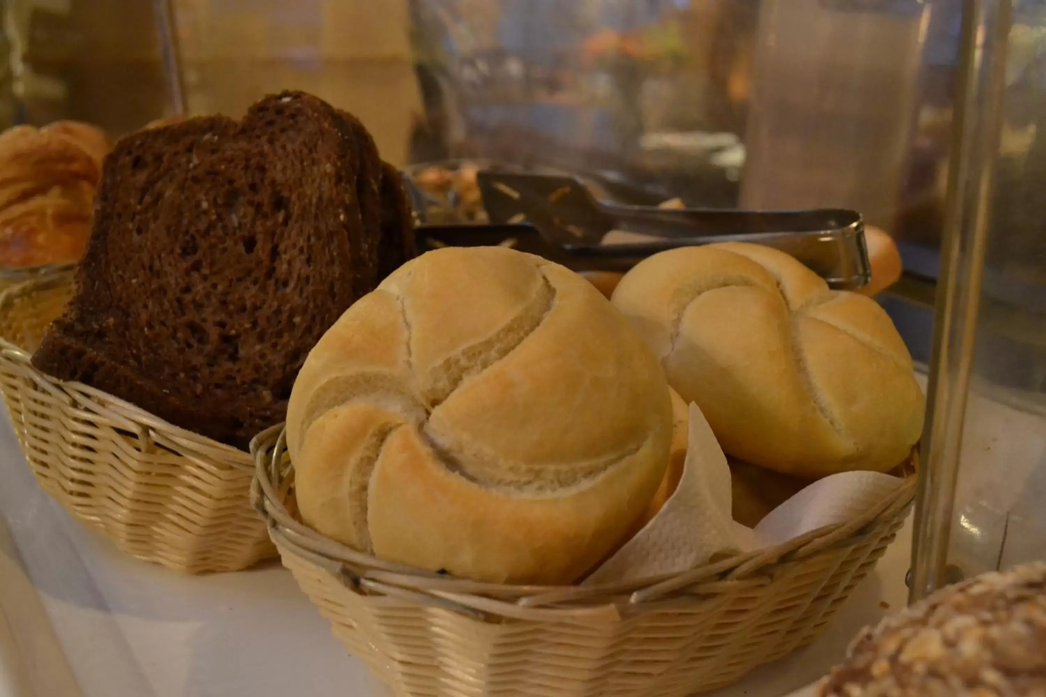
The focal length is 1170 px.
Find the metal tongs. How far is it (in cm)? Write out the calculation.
Location: (647, 230)
Edges: (422, 221), (864, 246)
Apparent size = √((864 - 422)² + (246 - 221)²) = 443 px
Actual size ≈ 17.9 cm
Depth = focal length · actual size / apparent size = 1170 · 17.9 / 443 = 47.3 cm
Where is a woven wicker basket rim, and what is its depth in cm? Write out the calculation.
Location: (528, 598)
Edges: (277, 545), (905, 509)
Apparent size = √((905 - 277)² + (545 - 509)²) = 629 px
Actual size ≈ 15.1 cm
Depth = focal length · actual size / apparent size = 1170 · 15.1 / 629 = 28.1 cm
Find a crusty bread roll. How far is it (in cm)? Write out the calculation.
Location: (481, 420)
Edges: (287, 423), (669, 417)
Apparent size = √((669 - 287)² + (423 - 417)²) = 382 px
Actual size ≈ 9.6 cm
Depth = focal length · actual size / apparent size = 1170 · 9.6 / 382 = 29.4 cm
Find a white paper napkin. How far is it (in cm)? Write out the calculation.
Location: (713, 520)
Edges: (585, 580), (902, 480)
Apparent size = √((902 - 585)² + (580 - 480)²) = 332 px
Actual size ≈ 8.3 cm
Depth = focal length · actual size / apparent size = 1170 · 8.3 / 332 = 29.2 cm
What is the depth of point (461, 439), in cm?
28.9
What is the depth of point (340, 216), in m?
0.38
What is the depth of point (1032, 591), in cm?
22.7
